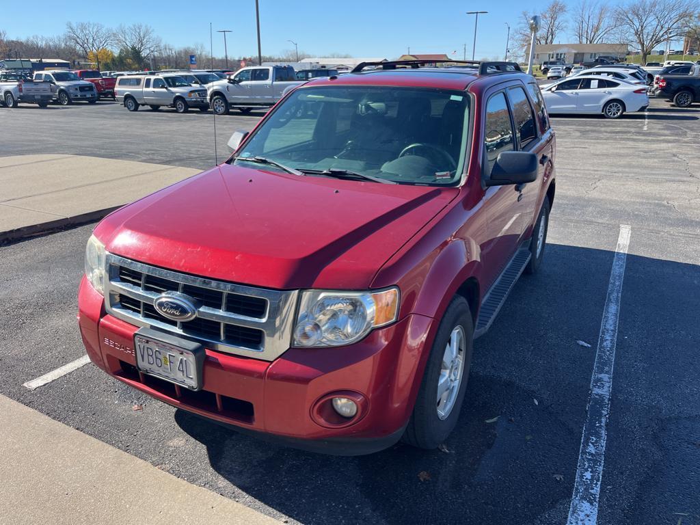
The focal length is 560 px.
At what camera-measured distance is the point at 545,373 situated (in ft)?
12.5

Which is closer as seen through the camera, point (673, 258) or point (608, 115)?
point (673, 258)

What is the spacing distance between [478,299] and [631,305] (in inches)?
94.5

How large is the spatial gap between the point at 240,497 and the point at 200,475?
0.28 metres

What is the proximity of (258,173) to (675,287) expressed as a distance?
13.6ft

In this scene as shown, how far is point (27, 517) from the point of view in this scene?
2.54m

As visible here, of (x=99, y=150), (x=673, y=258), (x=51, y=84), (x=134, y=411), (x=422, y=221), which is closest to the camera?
(x=422, y=221)

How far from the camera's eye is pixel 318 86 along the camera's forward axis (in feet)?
13.9

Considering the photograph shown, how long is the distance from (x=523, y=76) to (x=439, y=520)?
13.4ft

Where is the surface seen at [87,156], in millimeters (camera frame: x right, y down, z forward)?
(-5802, -2331, 12438)

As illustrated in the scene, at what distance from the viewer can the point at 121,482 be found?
2.76m

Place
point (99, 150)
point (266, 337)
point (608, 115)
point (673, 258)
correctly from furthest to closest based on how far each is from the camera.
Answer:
point (608, 115) → point (99, 150) → point (673, 258) → point (266, 337)

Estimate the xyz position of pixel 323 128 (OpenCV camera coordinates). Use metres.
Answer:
(-0.19, -0.95, 3.97)

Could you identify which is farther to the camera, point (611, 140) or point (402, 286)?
point (611, 140)

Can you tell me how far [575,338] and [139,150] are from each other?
12.5 m

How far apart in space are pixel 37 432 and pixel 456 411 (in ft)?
7.66

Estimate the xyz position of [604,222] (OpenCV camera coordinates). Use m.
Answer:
(3.48, -0.55, 7.70)

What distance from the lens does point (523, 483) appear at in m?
2.78

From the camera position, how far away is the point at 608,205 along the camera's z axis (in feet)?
28.4

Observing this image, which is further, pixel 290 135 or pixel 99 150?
pixel 99 150

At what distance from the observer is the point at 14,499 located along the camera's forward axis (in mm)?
2645

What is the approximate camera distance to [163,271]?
254 centimetres

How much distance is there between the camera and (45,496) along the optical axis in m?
2.67
